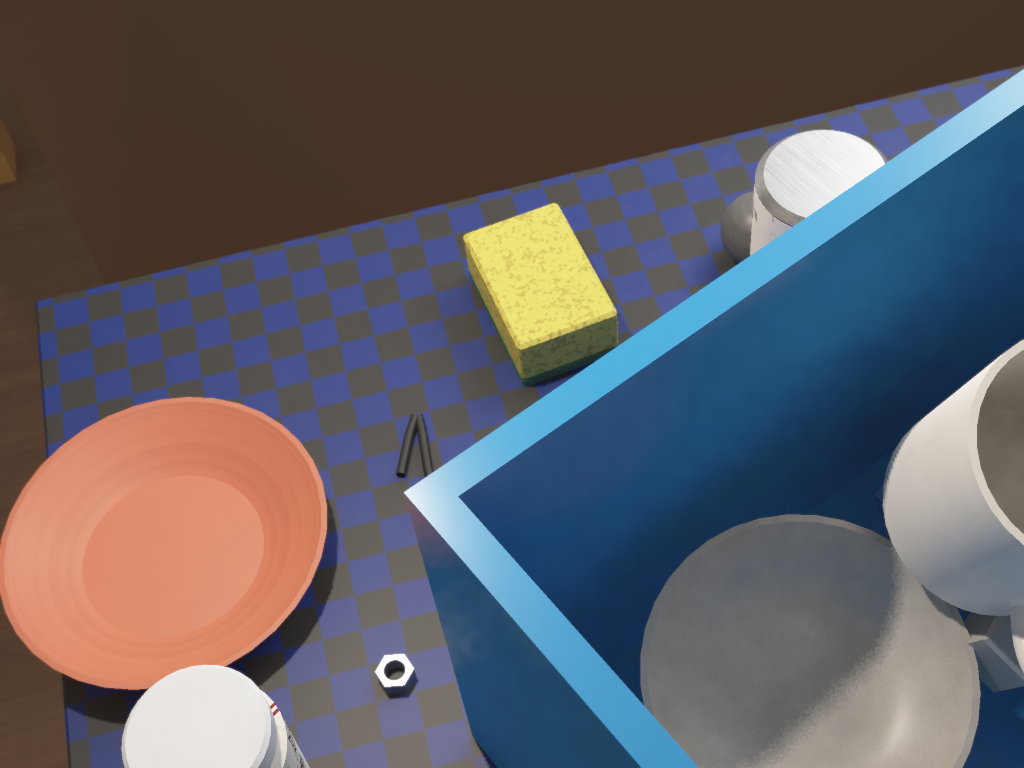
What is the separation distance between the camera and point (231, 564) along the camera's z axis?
77.0 centimetres

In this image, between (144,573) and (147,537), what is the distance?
21mm

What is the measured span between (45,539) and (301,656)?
0.489 ft

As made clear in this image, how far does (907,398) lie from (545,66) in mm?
471

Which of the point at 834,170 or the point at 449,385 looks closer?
the point at 834,170

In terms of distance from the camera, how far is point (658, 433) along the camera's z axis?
0.596 metres

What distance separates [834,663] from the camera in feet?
2.094

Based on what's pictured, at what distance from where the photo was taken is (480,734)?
0.689 m

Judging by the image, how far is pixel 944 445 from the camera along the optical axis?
1.817 ft

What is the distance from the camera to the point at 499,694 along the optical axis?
0.595 metres

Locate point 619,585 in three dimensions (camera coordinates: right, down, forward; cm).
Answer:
(4.7, 8.8, 66.9)

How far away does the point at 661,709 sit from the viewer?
614mm

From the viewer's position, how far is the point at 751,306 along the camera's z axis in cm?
57.5

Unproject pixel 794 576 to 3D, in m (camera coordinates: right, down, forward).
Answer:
(0.120, 0.082, 0.648)

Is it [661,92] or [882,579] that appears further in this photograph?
[661,92]

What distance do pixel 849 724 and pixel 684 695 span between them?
0.069 metres

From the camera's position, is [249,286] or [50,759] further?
[50,759]
